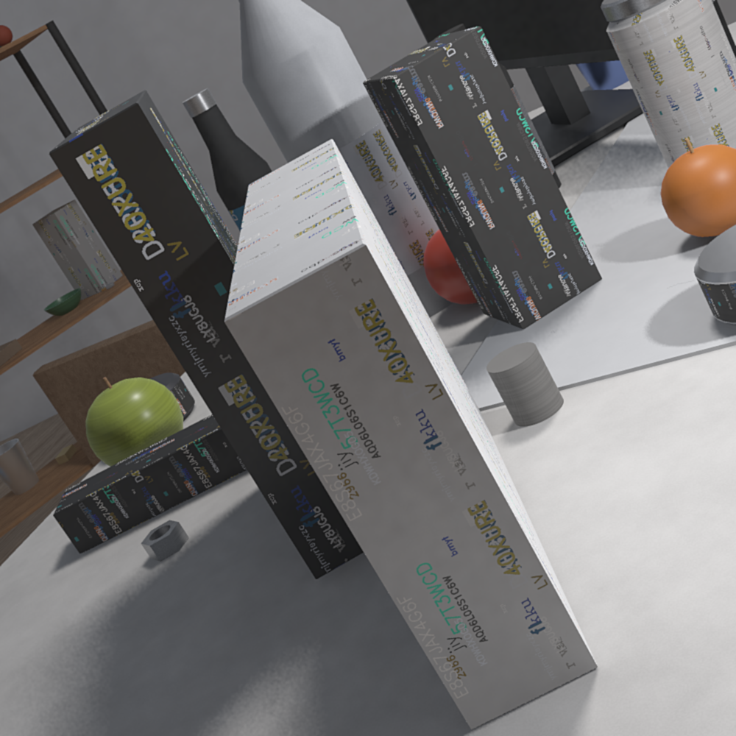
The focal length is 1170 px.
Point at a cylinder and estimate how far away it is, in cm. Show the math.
Location: (525, 384)
Endpoints: (506, 349), (544, 420)
Apparent size = sqrt((544 - 506)^2 + (420 - 349)^2) = 81 px
Physical size: about 4.8 cm
Depth = focal length * physical size / apparent size = 1170 * 4.8 / 81 = 69.3 cm
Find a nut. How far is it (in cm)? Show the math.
Location: (165, 540)
Endpoints: (147, 552), (183, 528)
Apparent size = sqrt((183 - 147)^2 + (552 - 528)^2) = 43 px
Physical size: about 2.8 cm
Depth = focal length * physical size / apparent size = 1170 * 2.8 / 43 = 76.2 cm
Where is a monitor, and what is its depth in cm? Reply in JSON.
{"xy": [538, 51], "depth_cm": 119.4}
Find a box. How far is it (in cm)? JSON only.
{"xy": [147, 484], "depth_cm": 85.8}
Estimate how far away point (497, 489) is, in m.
0.433
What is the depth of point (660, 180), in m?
0.960
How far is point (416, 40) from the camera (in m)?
3.765
